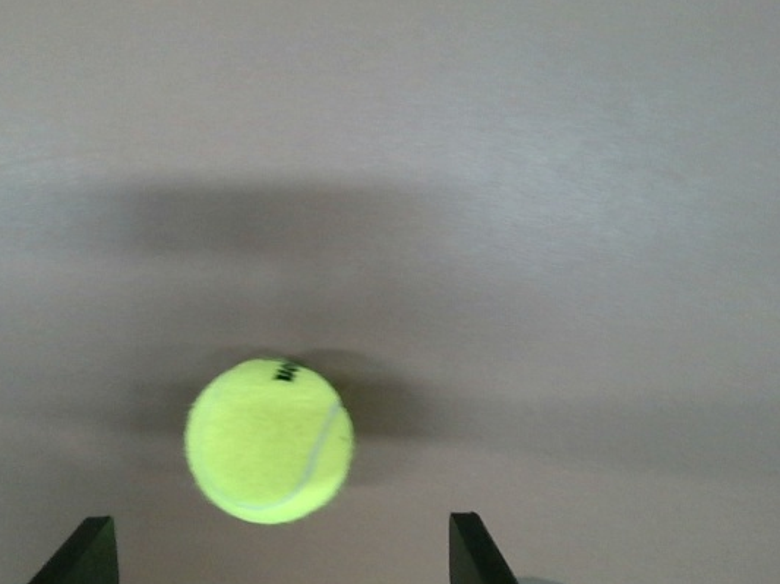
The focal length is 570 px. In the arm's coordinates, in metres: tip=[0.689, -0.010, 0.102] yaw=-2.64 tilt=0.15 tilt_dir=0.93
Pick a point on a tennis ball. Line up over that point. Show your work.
Tennis ball: at (270, 429)
Where the gripper would land: (311, 450)
Offset right in the image ≈ -0.016 m
Offset up in the image ≈ 0.009 m
Image right, in the arm's axes = (cos(yaw), sin(yaw)) = (cos(-2.64), sin(-2.64)) = (-0.877, -0.481)
Image up, in the arm's axes = (-sin(yaw), cos(yaw)) = (0.481, -0.877)
Move = offset right × image right + offset up × image up = -0.016 × (-0.877, -0.481) + 0.009 × (0.481, -0.877) = (0.018, 0.000) m
Goal = tip + move = (0.689, -0.010) + (0.018, 0.000) = (0.707, -0.010) m
Length of the move = √(0.018² + 0.000²) = 0.018 m
Lined up before the move (within 0.02 m)? 0.018 < 0.02, so yes
